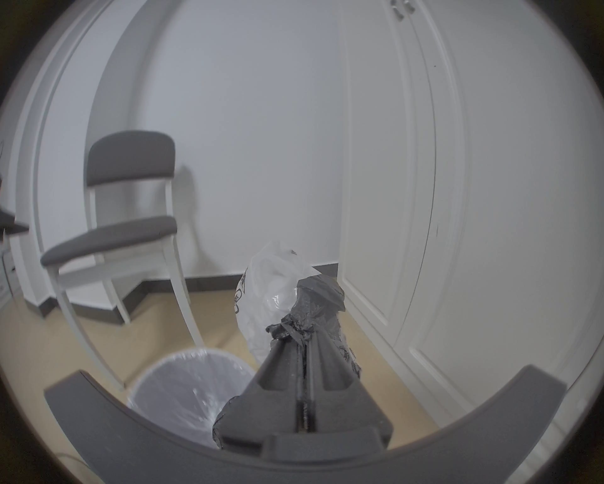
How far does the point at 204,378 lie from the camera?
0.216m

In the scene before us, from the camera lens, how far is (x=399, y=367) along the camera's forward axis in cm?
36.4

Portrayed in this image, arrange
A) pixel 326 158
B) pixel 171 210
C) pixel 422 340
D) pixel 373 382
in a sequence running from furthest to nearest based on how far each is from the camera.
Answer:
pixel 326 158 → pixel 171 210 → pixel 373 382 → pixel 422 340

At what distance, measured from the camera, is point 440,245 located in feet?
0.851

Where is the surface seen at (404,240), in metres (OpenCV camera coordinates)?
(0.248, -0.006, 0.356)

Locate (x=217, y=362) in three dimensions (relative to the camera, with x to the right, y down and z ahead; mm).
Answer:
(-149, 211, 228)

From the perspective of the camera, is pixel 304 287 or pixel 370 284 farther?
pixel 370 284

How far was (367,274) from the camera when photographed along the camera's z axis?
51.4cm

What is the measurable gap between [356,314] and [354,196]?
46.5 cm

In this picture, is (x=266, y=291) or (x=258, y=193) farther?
(x=258, y=193)

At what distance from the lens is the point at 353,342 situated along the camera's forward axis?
52.4 centimetres

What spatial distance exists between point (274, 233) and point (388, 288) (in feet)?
1.901

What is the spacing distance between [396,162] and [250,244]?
2.310ft

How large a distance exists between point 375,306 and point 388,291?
0.097 metres

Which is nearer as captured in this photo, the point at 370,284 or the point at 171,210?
the point at 370,284

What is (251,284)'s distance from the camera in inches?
4.73

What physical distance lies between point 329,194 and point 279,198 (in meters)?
0.267

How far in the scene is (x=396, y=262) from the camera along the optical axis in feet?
1.263

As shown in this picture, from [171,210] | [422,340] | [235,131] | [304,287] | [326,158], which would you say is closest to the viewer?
[304,287]

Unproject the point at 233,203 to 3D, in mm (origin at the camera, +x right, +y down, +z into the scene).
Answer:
(-325, -184, 727)

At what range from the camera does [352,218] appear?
1.901 feet

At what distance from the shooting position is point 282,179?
754 mm

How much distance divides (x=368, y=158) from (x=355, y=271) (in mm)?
394
